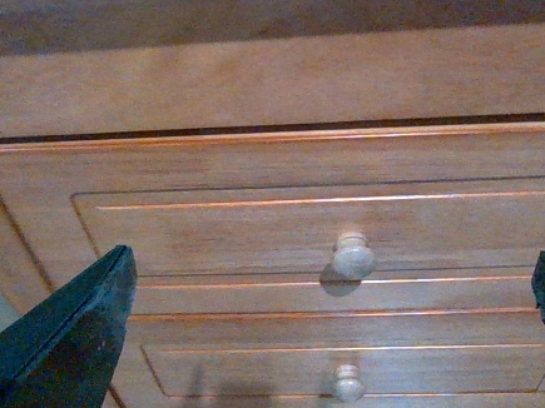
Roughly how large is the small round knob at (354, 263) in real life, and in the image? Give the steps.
Actual size ≈ 2.4 cm
Edges: (340, 237), (362, 278)
Size in the image = sqrt((362 - 340)^2 + (278 - 237)^2) = 47 px
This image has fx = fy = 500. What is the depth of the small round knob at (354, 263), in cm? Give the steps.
Depth = focal length * actual size / size in the image = 500 * 2.4 / 47 = 25.5 cm
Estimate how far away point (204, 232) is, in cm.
26.9
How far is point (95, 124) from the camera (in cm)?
22.6
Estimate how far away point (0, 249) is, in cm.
28.3
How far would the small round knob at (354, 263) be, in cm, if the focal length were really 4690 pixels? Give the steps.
Depth = focal length * actual size / size in the image = 4690 * 2.4 / 47 = 239.5 cm
